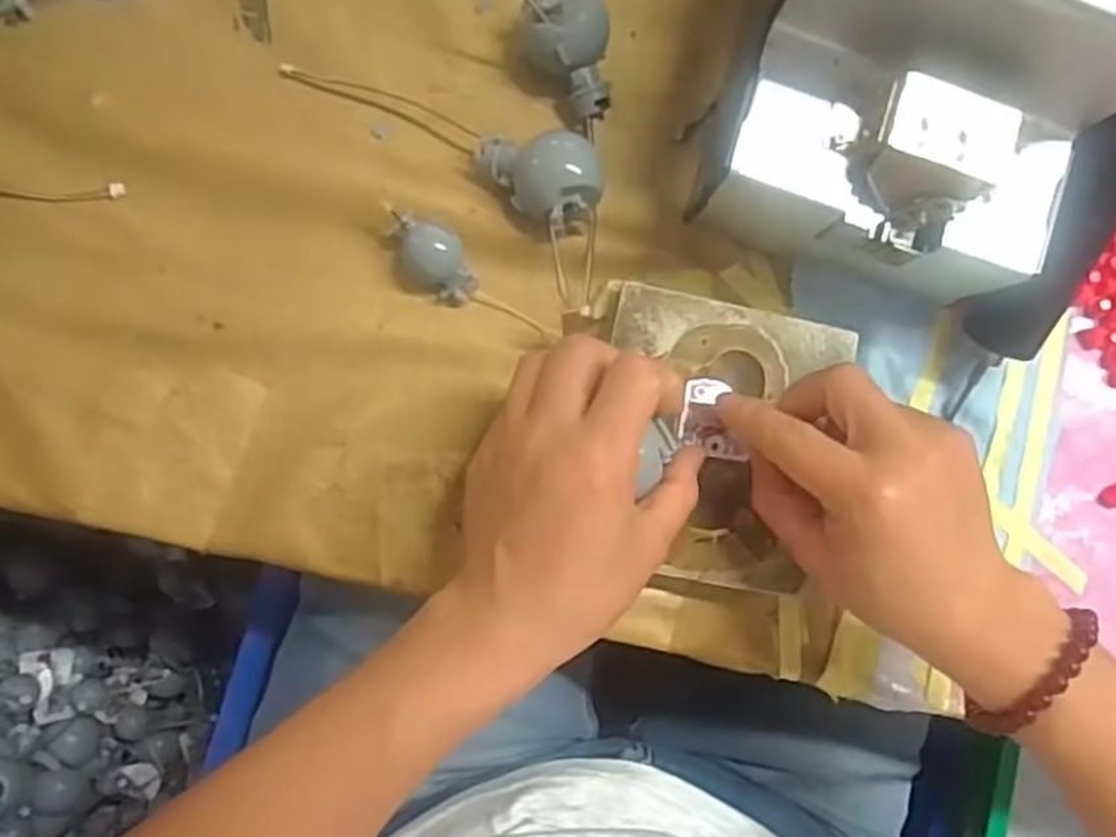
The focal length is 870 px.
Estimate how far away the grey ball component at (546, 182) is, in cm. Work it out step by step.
Endpoints: (476, 170), (601, 170)
Actual span ≈ 5.2 cm
Span in pixels = 601 - 476 = 125 px
Depth = focal length * actual span / span in pixels = 870 * 5.2 / 125 = 36.2 cm
